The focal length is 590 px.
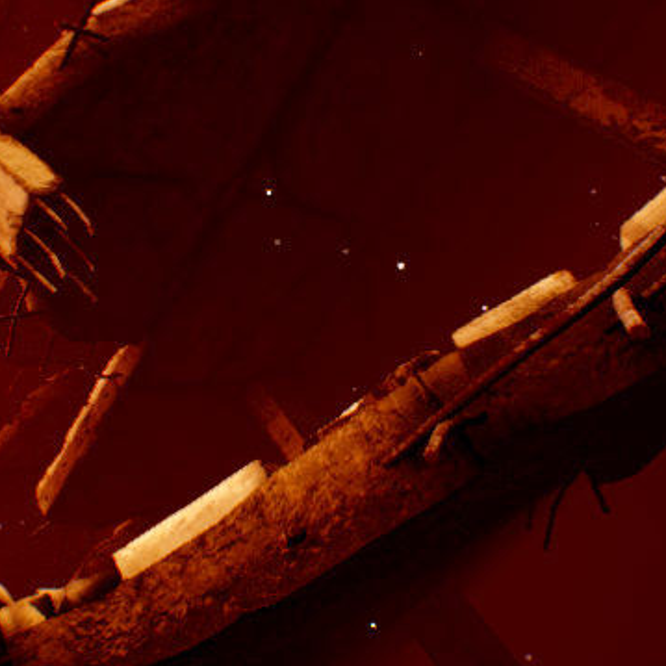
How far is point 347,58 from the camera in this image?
5055 millimetres

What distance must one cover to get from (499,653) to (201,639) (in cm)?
552

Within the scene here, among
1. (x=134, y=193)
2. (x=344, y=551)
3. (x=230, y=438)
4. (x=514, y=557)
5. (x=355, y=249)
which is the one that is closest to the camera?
(x=344, y=551)

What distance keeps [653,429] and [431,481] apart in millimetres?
2268

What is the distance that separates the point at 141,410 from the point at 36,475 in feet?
19.5

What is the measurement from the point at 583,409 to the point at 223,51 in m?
3.23

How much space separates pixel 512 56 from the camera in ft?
19.2

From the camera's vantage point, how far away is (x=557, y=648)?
13.3 m

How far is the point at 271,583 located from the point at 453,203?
22.7ft

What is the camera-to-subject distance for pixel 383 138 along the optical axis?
6.15 m

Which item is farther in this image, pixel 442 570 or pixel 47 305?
pixel 442 570

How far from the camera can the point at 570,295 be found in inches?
78.9

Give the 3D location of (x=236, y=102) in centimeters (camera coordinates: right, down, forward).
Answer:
(-75, -179, 435)

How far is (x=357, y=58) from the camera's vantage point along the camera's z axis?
5.14 metres

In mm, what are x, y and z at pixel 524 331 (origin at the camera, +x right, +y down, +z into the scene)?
(613, -22, 1971)

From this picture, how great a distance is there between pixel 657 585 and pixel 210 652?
12.6 meters

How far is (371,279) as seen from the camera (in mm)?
8035

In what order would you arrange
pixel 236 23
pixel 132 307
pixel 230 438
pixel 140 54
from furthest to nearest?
pixel 230 438 → pixel 132 307 → pixel 236 23 → pixel 140 54

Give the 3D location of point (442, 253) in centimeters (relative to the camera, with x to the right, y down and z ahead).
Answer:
(161, -124, 885)

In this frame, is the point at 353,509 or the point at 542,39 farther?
the point at 542,39

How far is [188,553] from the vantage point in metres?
1.86

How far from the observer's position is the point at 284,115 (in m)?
5.07
